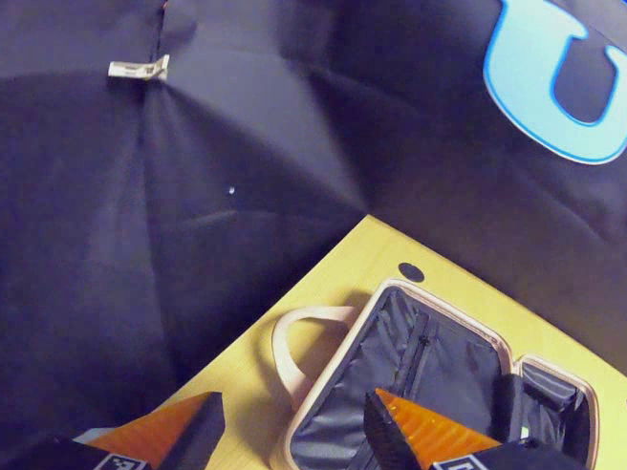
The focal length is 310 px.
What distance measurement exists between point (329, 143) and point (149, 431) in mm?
568

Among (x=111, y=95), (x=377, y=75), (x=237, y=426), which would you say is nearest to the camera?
(x=237, y=426)

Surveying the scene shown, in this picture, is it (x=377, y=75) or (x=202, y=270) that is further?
(x=202, y=270)

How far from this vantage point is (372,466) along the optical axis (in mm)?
184

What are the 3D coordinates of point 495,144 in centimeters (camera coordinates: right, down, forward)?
(30.1, -17.4, 42.2)

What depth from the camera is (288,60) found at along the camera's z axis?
1.492 feet

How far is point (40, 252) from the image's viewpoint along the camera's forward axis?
1.038 ft

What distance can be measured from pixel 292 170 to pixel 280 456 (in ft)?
1.704

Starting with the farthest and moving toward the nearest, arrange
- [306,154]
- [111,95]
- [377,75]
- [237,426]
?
1. [306,154]
2. [377,75]
3. [111,95]
4. [237,426]

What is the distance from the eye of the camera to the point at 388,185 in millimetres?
582

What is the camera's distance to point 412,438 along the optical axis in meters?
0.085

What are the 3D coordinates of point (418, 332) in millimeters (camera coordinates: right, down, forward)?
(132, 135, 346)

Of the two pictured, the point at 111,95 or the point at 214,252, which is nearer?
the point at 111,95

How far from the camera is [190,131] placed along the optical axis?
17.55 inches

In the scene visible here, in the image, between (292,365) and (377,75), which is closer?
(292,365)

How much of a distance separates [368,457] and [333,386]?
83 mm

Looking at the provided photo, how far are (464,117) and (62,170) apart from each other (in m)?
0.610

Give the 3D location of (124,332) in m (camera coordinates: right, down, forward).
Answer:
(-0.358, 0.206, 0.473)

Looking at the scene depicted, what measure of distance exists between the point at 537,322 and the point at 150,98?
89.5 cm

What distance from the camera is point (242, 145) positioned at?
1.662 feet

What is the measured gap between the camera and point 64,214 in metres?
0.337

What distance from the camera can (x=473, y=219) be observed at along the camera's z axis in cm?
52.7

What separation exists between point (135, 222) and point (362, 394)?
44.3cm
